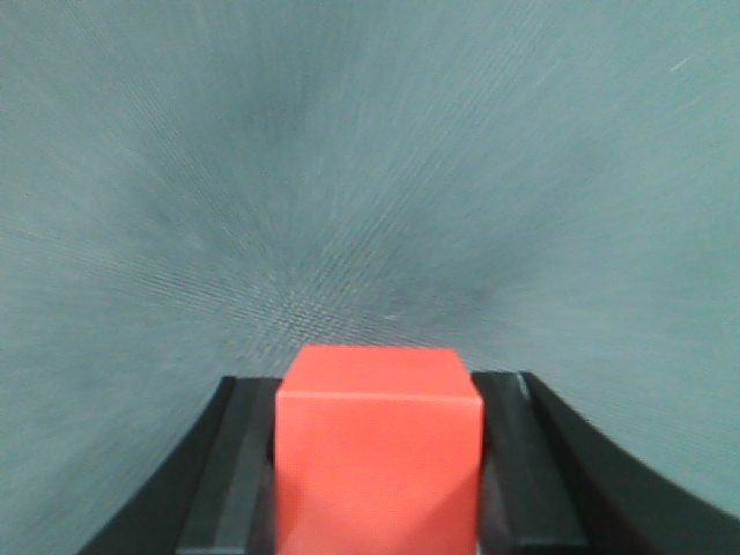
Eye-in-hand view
Is the block at (377, 452) or is the spot at pixel (451, 34) the farther one from the camera?
The spot at pixel (451, 34)
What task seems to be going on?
Gripping a red block
Is the gap between the camera and the spot at pixel (332, 39) smaller than 4in? (yes/no)
No
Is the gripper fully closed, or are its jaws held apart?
Its jaws are held apart, partly open around an object.
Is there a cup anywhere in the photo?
No, there is no cup in view.
